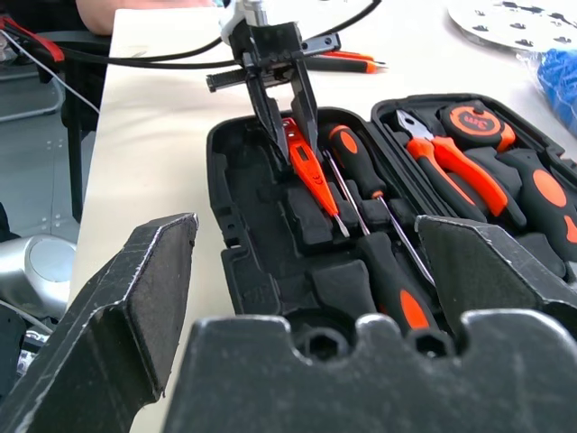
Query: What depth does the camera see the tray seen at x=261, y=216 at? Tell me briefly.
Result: Its depth is about 0.253 metres.
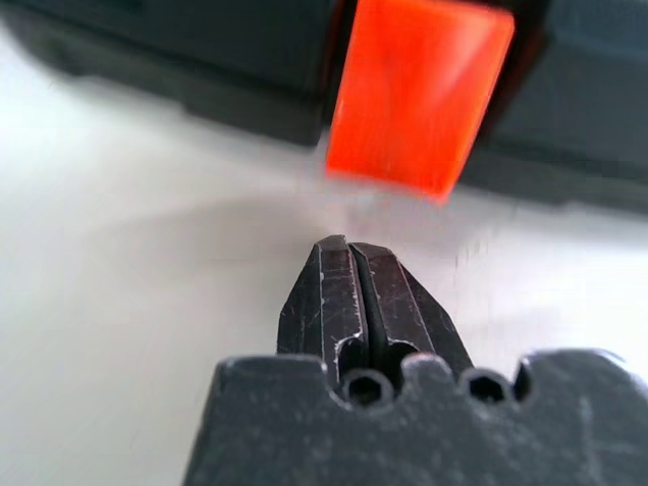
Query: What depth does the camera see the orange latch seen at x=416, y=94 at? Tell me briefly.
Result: Its depth is about 0.073 metres.
